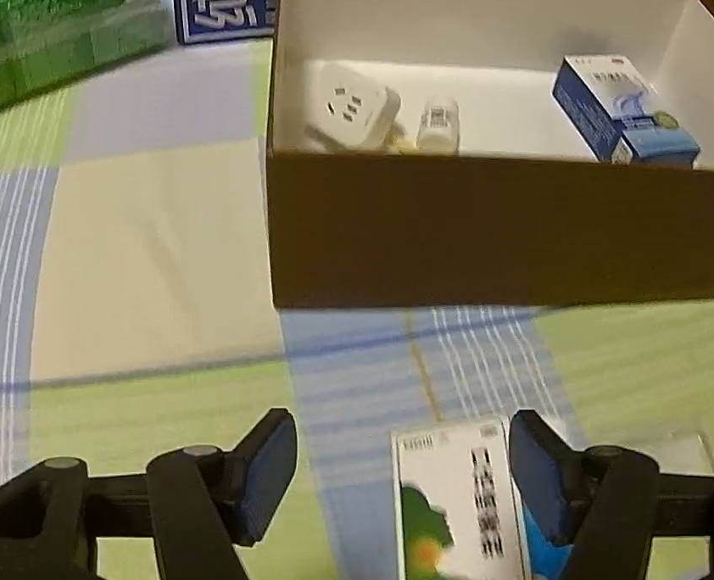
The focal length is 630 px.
In this image, the depth of the spot at pixel (411, 460) is roughly 0.281 m.
Of the spot at pixel (404, 95) and the spot at pixel (19, 158), nearest the camera position is the spot at pixel (19, 158).
Comparing the spot at pixel (684, 513) and the spot at pixel (203, 241), the smaller distance from the camera belongs to the spot at pixel (684, 513).
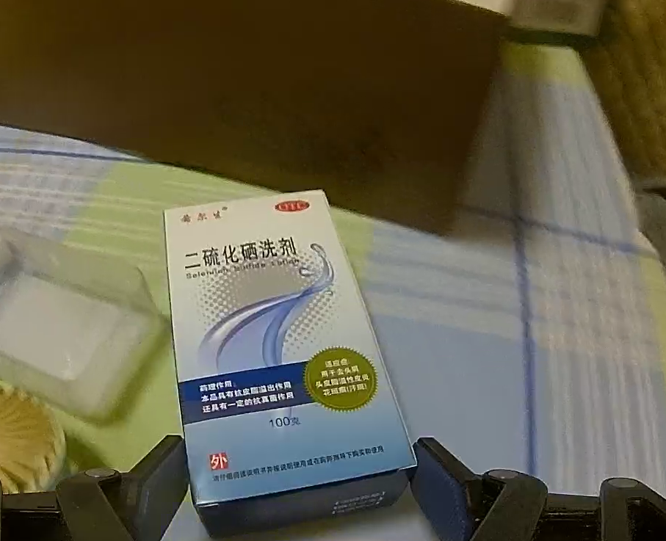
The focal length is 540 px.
In this image, the depth of the spot at pixel (272, 464) is roughly 0.126 m.
Of the spot at pixel (451, 425) and the spot at pixel (609, 3), nearest the camera position is the spot at pixel (451, 425).
Comparing the spot at pixel (136, 311) and the spot at pixel (19, 56), the smaller distance from the camera belongs to the spot at pixel (136, 311).
